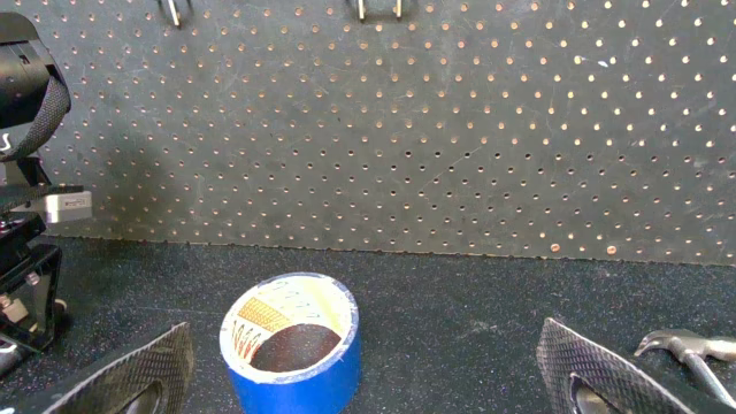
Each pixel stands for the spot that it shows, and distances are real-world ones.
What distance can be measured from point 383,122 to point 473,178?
95mm

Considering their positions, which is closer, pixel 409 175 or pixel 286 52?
pixel 286 52

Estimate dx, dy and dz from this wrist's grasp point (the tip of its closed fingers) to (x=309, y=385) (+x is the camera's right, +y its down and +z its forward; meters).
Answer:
(-0.031, 0.066, 0.107)

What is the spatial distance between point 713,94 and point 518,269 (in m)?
0.201

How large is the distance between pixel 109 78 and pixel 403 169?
10.96 inches

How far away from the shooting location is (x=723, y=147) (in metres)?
0.301

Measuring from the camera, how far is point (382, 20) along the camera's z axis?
0.292 meters

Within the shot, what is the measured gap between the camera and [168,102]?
0.342 metres

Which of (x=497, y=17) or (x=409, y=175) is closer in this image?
(x=497, y=17)

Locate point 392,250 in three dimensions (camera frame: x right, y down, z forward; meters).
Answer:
(0.027, 0.040, 0.379)

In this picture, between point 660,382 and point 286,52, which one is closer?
point 660,382

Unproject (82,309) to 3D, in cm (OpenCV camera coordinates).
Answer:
(-24.7, 8.6, 32.5)

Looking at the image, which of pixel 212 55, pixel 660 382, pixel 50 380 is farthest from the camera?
pixel 212 55

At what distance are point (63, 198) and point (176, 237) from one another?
12.4 centimetres

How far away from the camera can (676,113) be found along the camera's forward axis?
29.5cm

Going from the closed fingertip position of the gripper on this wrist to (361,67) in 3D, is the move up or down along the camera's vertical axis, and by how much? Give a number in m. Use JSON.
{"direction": "up", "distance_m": 0.148}

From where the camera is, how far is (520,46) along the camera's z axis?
0.289m

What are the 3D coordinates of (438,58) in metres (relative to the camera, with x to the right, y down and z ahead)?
(0.058, -0.122, 0.299)

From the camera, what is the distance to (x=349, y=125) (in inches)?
13.02

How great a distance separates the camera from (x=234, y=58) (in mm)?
318

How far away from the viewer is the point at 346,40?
30.2cm

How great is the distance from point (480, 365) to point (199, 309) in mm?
231

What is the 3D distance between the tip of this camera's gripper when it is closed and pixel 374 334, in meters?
0.203

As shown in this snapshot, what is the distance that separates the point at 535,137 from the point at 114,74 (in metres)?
0.375

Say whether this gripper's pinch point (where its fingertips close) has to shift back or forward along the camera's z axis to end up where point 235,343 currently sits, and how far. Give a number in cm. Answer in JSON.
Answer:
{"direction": "forward", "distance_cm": 13.7}

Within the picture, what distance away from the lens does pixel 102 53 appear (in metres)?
0.330

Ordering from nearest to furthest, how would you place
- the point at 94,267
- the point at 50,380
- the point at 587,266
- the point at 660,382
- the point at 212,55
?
the point at 660,382, the point at 50,380, the point at 212,55, the point at 587,266, the point at 94,267
